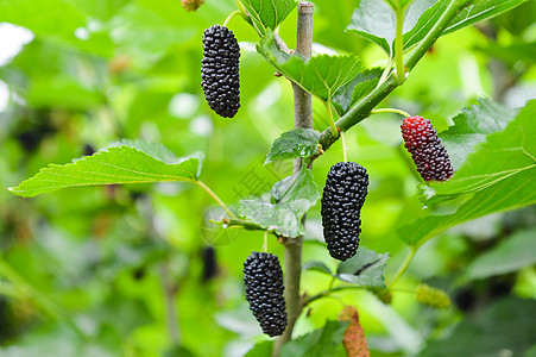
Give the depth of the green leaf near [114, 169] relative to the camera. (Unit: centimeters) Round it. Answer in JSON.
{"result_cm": 27}
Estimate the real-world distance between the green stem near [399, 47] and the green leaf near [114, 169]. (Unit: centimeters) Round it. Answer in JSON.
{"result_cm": 10}
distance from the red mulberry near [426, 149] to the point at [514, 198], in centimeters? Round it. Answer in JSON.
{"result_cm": 5}
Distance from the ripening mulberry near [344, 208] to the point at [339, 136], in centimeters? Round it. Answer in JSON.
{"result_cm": 3}
